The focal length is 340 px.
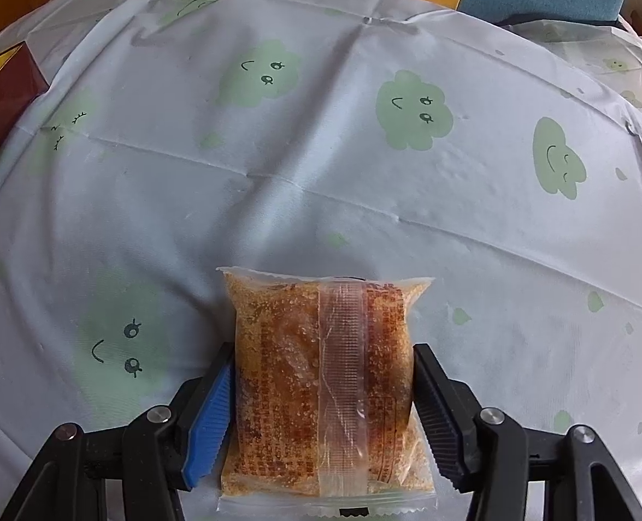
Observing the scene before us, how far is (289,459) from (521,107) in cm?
23.5

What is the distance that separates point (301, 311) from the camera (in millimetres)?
106

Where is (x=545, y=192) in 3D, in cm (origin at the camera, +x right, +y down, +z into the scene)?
(12.4, -3.8, 15.4)

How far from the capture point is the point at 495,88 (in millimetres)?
183

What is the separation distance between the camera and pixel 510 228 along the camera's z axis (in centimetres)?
14.4

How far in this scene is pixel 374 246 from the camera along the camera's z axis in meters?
0.14

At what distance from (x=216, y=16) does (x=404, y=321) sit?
0.807ft

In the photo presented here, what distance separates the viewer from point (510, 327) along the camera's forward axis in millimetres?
126

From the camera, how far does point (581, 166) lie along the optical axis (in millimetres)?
163

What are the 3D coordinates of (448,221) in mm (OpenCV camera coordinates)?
(58, -18, 144)

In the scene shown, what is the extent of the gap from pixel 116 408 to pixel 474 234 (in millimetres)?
170

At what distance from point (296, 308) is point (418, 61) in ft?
0.59

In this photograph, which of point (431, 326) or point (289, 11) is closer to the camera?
point (431, 326)

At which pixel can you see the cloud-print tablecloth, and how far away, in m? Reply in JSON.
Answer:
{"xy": [387, 185], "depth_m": 0.149}

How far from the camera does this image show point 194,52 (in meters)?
0.18

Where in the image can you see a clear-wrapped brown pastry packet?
(327, 387)

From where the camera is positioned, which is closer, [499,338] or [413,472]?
[413,472]

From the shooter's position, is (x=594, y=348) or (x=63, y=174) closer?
(x=594, y=348)

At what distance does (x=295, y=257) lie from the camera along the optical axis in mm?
134
